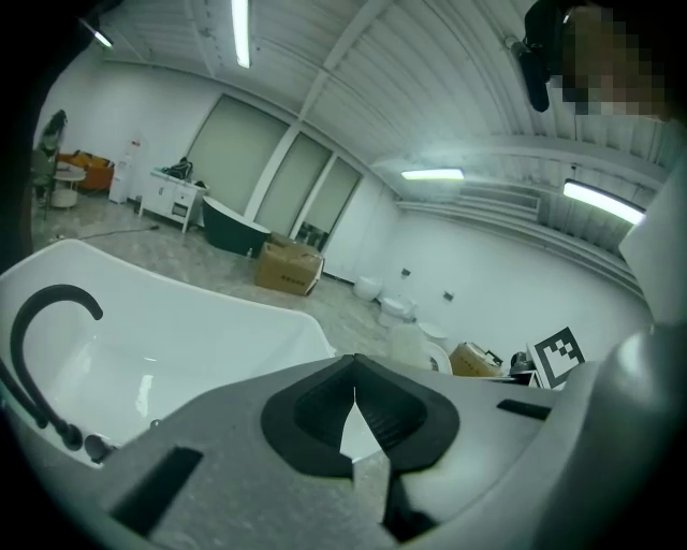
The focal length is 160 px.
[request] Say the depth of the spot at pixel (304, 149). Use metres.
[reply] 2.74 m
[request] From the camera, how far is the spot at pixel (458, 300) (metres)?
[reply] 2.53 m
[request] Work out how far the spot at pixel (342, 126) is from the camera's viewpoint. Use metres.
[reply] 2.38 m
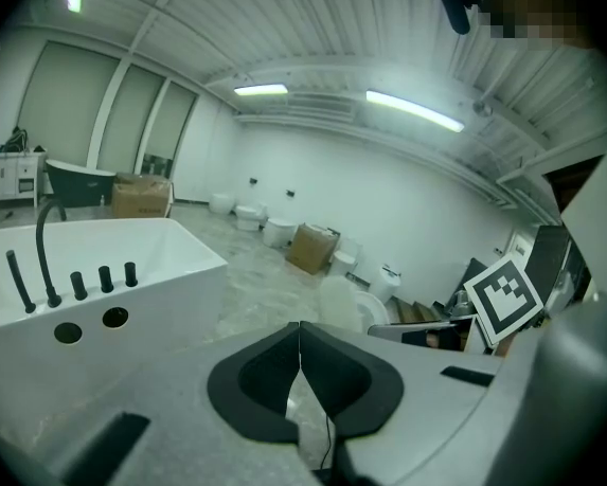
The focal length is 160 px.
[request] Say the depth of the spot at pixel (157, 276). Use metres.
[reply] 0.50 m
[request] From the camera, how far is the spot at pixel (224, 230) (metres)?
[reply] 2.79 m
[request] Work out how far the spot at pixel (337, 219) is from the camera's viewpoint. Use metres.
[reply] 3.12 m
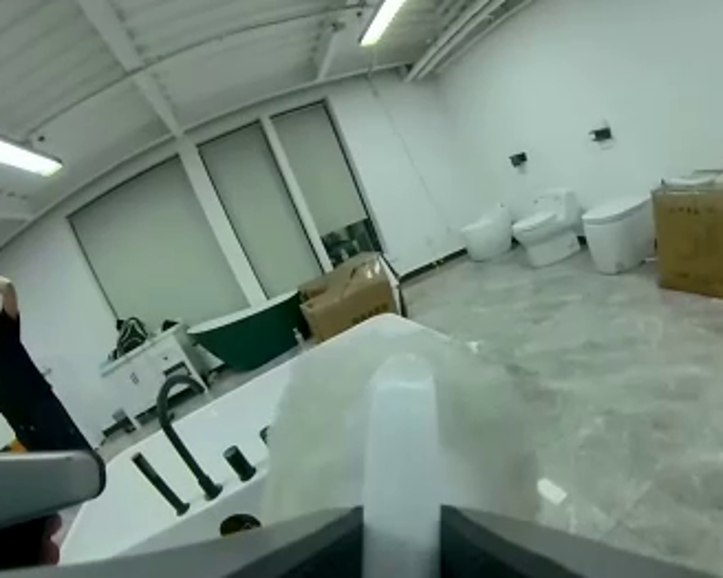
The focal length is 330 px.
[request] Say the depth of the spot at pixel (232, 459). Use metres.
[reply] 0.70 m
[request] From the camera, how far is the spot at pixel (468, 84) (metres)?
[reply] 3.79 m
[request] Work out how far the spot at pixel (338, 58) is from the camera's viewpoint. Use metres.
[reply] 3.60 m
